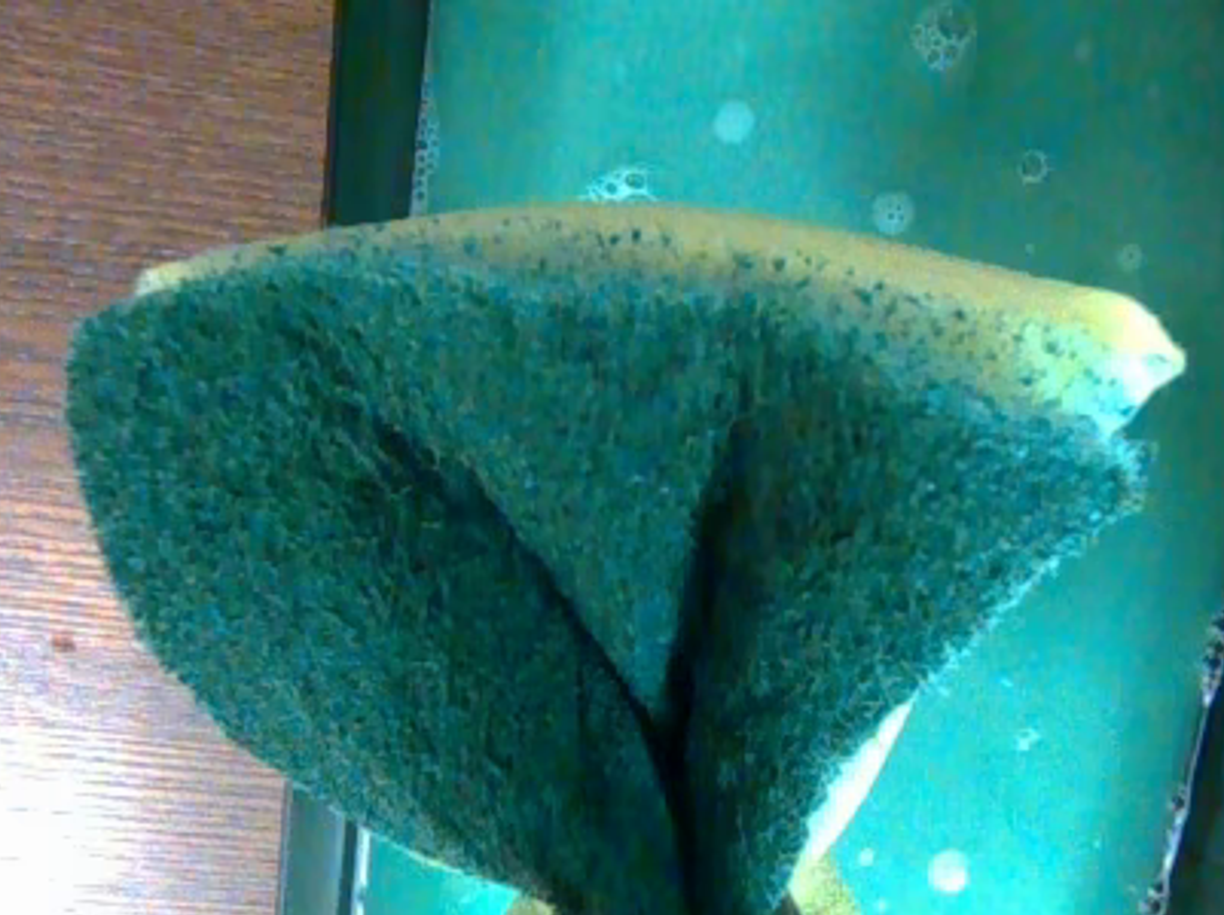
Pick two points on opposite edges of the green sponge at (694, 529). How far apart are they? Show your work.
Actual size ≈ 4.8 cm
Edges: (351, 230), (896, 706)
Size in pixels = sqrt((896 - 351)^2 + (706 - 230)^2) = 724 px
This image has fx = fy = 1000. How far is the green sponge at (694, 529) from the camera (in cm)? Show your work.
Depth = focal length * actual size / size in pixels = 1000 * 4.8 / 724 = 6.6 cm
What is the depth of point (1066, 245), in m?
0.192
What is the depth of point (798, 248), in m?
0.066
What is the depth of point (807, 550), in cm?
6.6
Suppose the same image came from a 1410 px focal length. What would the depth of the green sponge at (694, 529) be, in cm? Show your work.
Depth = focal length * actual size / size in pixels = 1410 * 4.8 / 724 = 9.3 cm
